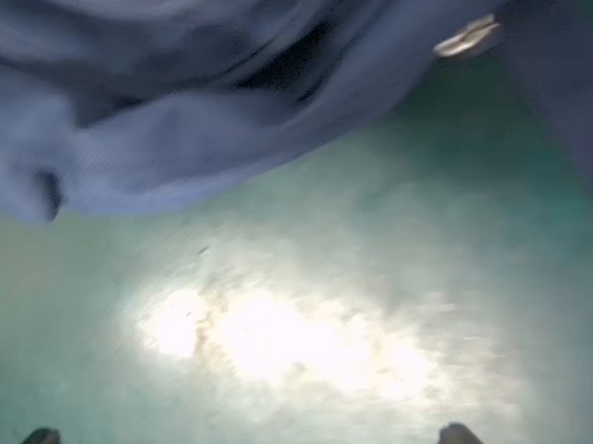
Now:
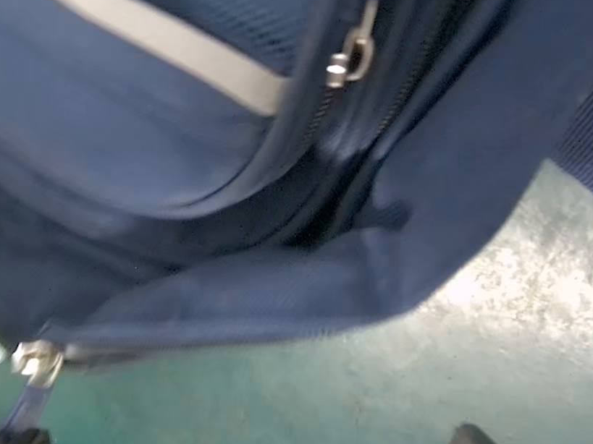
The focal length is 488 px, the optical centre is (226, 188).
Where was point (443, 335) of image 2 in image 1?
[298, 390]
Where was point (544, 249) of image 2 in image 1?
[387, 317]
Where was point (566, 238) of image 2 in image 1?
[404, 309]
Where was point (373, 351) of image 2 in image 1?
[235, 405]
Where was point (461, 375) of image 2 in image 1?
[310, 429]
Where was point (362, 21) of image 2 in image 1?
moved
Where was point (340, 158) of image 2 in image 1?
moved
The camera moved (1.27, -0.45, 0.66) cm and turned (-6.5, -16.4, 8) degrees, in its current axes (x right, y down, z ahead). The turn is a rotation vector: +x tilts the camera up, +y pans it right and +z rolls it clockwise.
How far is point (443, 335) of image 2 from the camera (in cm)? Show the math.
In image 1: (298, 390)
Lens distortion: small, but non-square pixels can throw off triangulation
Depth ≈ 17.4 cm
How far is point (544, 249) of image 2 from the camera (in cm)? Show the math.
In image 1: (387, 317)
Lens distortion: small, but non-square pixels can throw off triangulation
Depth ≈ 14.9 cm
